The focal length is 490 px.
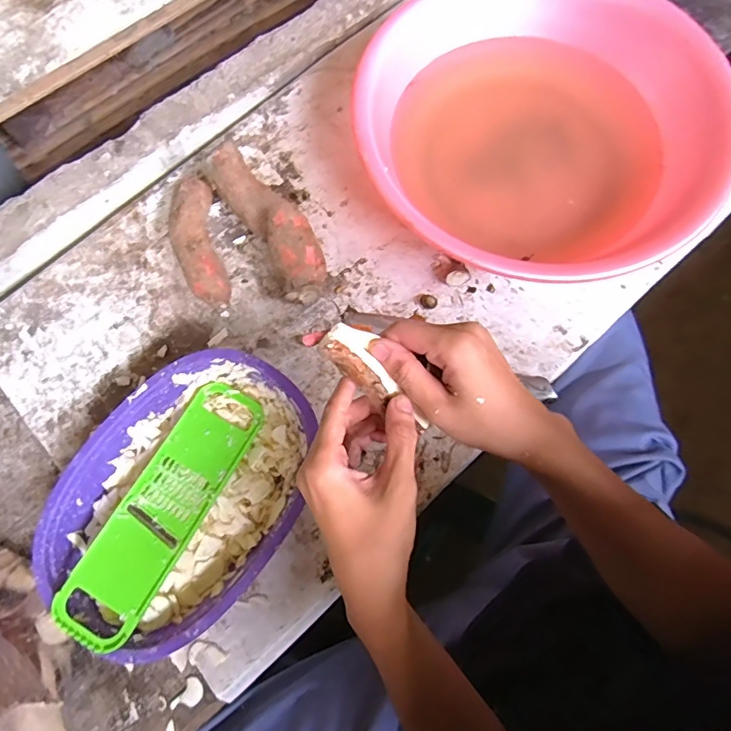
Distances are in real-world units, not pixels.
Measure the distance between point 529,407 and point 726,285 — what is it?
1240mm

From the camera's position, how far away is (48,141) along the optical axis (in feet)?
4.222

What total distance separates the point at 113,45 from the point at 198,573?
0.719 metres

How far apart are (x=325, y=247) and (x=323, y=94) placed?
0.245 meters

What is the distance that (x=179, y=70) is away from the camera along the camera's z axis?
138.9cm

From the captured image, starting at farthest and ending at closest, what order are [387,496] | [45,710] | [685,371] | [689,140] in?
[685,371]
[689,140]
[45,710]
[387,496]

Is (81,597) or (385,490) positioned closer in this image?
(385,490)

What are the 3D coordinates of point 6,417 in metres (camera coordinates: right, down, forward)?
(-0.436, 0.063, 0.579)

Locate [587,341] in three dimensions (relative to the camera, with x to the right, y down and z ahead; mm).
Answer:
(263, -29, 601)

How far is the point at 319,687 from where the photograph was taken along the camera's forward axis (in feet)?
1.733

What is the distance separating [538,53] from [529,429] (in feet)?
1.854

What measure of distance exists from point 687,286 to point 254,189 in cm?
113.5

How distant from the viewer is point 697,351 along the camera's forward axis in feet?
4.056

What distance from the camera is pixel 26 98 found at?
652mm

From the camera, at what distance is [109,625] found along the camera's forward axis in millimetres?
478

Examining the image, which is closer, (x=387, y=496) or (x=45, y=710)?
(x=387, y=496)

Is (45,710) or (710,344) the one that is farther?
(710,344)

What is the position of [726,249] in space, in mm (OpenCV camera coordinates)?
(911, -297, 1287)

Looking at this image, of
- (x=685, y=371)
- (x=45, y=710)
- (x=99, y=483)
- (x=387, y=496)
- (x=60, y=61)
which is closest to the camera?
(x=387, y=496)

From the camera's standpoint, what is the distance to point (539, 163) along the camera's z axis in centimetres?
64.8

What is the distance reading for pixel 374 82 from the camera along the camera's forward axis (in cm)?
55.7

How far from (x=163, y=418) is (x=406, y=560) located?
0.347 metres

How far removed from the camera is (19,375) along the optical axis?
1.926ft
